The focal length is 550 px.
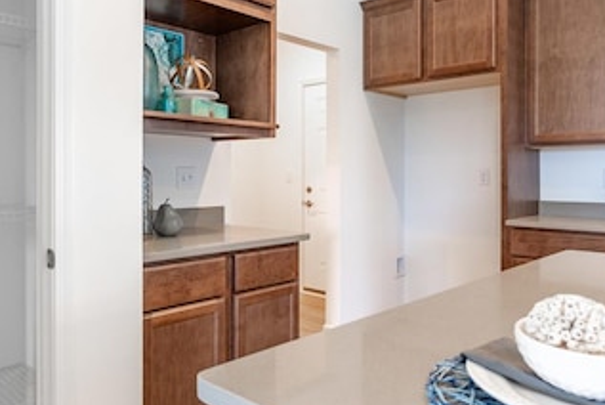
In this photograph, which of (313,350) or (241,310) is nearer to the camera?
(313,350)

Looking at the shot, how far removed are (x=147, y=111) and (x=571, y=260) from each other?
5.09 feet

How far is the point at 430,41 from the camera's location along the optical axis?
360 cm

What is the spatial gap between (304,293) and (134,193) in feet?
12.0

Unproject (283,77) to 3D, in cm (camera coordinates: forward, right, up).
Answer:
(524, -20, 118)

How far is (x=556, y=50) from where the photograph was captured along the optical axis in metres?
3.39

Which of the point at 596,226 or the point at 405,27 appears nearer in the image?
the point at 596,226

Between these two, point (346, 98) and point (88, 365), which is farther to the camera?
point (346, 98)

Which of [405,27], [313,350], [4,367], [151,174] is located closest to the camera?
[313,350]

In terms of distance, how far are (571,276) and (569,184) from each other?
237 cm

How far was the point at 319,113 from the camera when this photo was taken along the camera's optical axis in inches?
201

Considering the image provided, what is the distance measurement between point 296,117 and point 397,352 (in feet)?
14.6

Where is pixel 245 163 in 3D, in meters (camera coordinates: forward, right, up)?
(5.57, -0.61, 0.39)

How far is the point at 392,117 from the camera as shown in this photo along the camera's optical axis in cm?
424

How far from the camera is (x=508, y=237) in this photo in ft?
10.9

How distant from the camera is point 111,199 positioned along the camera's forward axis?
1.64 metres

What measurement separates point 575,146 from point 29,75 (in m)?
3.09

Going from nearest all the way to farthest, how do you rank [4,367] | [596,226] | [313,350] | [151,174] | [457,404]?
[457,404], [313,350], [4,367], [151,174], [596,226]

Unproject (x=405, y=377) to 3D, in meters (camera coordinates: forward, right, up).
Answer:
(0.76, 0.14, -0.24)

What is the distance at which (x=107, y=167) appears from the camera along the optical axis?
163 cm

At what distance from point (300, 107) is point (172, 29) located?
8.78 feet

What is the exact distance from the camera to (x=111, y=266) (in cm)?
164

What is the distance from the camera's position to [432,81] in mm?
3640
